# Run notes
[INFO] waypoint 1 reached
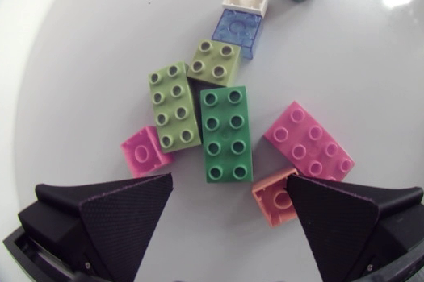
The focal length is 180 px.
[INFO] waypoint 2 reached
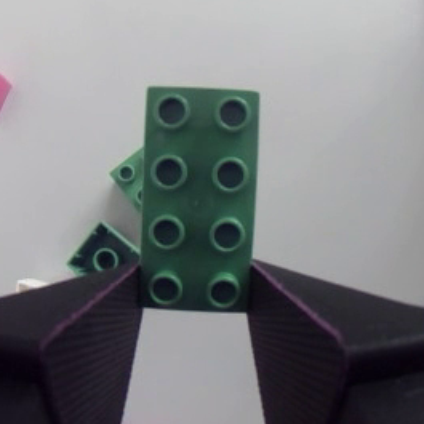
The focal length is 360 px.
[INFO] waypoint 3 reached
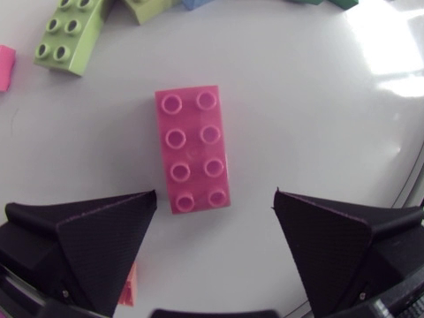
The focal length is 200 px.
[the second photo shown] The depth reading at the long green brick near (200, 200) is 95 mm.
